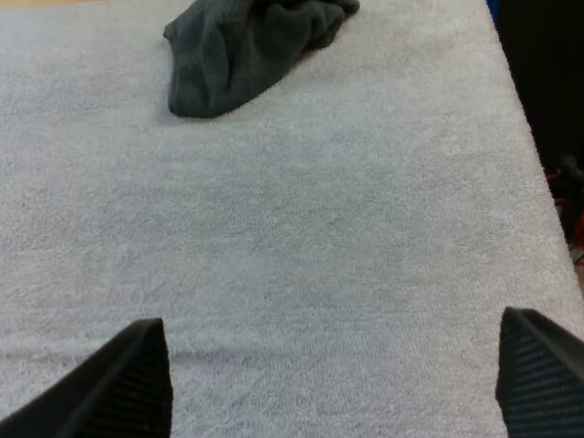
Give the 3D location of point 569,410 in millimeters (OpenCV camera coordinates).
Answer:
(41, 28, 88)

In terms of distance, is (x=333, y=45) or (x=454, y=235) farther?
(x=333, y=45)

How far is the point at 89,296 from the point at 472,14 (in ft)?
1.46

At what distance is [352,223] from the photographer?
42.5 centimetres

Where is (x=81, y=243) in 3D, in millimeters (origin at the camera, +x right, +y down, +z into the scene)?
(-153, 18, 436)

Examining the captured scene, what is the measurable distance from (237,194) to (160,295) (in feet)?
0.33

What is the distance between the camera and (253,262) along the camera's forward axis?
0.41 meters

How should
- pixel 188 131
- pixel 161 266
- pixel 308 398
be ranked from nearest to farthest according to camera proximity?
pixel 308 398 → pixel 161 266 → pixel 188 131

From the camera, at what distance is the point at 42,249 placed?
1.428 ft

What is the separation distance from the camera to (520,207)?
0.42 m

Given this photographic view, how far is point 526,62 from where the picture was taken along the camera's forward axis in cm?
105.7

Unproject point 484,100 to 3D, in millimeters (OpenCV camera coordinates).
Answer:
(162, -99, 502)

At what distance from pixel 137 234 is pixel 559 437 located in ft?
1.24

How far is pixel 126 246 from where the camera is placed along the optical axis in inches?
16.94

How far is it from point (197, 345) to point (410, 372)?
0.428 ft

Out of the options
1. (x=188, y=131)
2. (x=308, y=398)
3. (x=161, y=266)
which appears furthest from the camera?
(x=188, y=131)

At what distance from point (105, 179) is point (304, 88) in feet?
0.62

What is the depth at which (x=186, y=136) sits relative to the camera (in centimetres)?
50.7

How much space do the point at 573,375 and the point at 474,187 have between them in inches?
14.43

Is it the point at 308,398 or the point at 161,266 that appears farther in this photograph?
the point at 161,266

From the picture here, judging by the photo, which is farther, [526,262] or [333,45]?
[333,45]

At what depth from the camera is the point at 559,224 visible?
408 millimetres

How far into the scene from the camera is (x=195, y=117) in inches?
20.55
